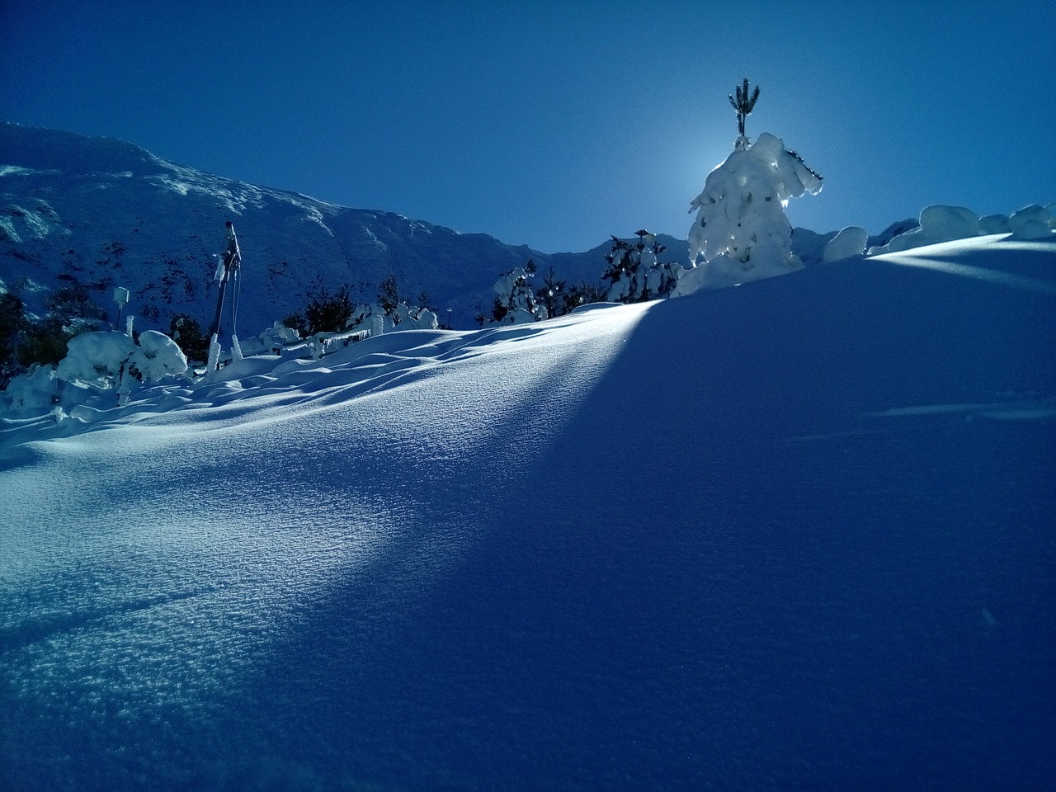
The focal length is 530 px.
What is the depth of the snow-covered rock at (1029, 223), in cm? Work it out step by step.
Edges: (1008, 221), (1051, 221)
Real size: about 30.4 cm
Size in the image = 1051 - 1008 = 43 px
Depth = focal length * real size / size in the image = 530 * 30.4 / 43 = 374.7 cm
